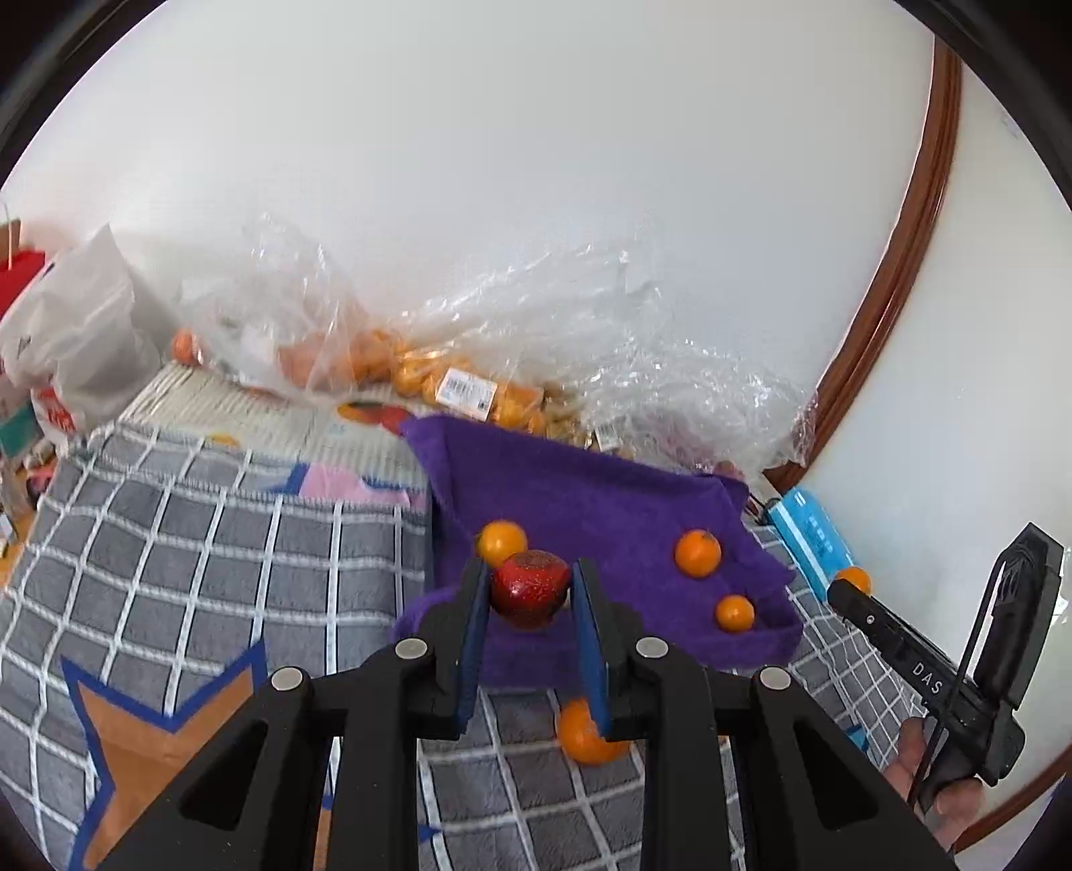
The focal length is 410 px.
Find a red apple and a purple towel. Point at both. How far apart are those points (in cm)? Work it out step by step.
Red apple: pixel (530, 585), depth ≈ 10.8 cm
Purple towel: pixel (623, 515), depth ≈ 38.0 cm
Difference in the image plane ≈ 9.0 cm
Depth difference = 38.0 − 10.8 = 27.2 cm
Total distance = √(difference in the image plane² + depth difference²) = √(9.0² + 27.2²) = 28.7 cm
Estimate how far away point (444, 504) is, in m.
0.258
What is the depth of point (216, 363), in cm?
26.7
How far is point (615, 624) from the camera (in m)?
0.085
